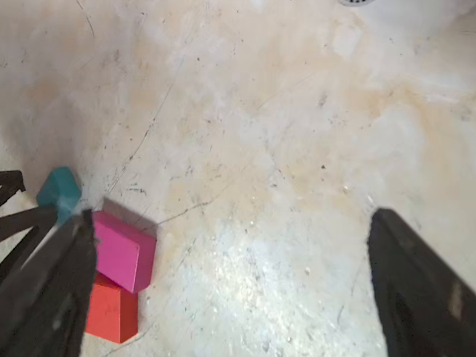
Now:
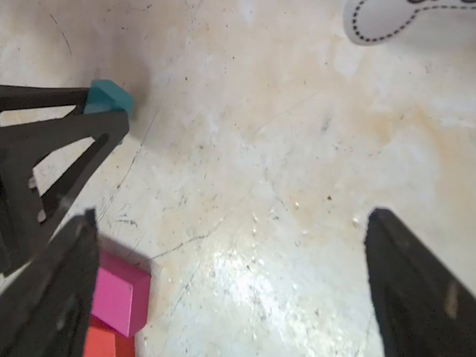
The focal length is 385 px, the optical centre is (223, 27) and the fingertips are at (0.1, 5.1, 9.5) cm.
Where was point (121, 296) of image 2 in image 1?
[128, 256]
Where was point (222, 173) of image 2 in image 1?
[226, 144]
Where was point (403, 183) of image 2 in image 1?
[389, 153]
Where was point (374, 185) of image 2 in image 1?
[364, 155]
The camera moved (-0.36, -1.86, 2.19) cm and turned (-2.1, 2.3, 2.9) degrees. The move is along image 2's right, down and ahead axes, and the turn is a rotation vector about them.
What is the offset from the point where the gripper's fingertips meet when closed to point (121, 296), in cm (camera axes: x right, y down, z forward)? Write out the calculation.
Same point in image 1: (128, 256)
Lens distortion: small
Corrected for the turn = (128, 256) rotated by (2.1, -2.3, -2.9) degrees = (125, 244)
Shift in y = 244 - 296 = -52 px
Pixels from centre = 244 - 27 = 217 px
Depth = (focal length × move down - pixels from centre × move ahead) / shift = (385 × (-1.86) - 217 × 2.19) / (-52) = (-716.1 - 475.23) / (-52) = -1191.33 / (-52) = 22.9 cm
Right of the camera ≈ -6.1 cm
Down from the camera ≈ 15.0 cm
Offset = (right, down, depth) - fingertips = (-6.1, 15.0, 22.9) - (0.1, 5.1, 9.5) = (-6.2, 9.9, 13.4) cm
Would closing now pinch that exact spot? no
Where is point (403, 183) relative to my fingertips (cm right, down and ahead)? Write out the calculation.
Same point in image 1: (389, 153)
Lens distortion: small
Corrected for the turn = (389, 153) rotated by (2.1, -2.3, -2.9) degrees = (375, 128)
Shift in y = 128 - 183 = -55 px
Pixels from centre = 128 - 27 = 101 px
Depth = (focal length × move down - pixels from centre × move ahead) / shift = (385 × (-1.86) - 101 × 2.19) / (-55) = (-716.1 - 221.19) / (-55) = -937.29 / (-55) = 17.0 cm
Right of the camera ≈ 7.9 cm
Down from the camera ≈ 6.5 cm
Offset = (right, down, depth) - fingertips = (7.9, 6.5, 17.0) - (0.1, 5.1, 9.5) = (7.8, 1.4, 7.5) cm
Would closing now pinch that exact spot? no
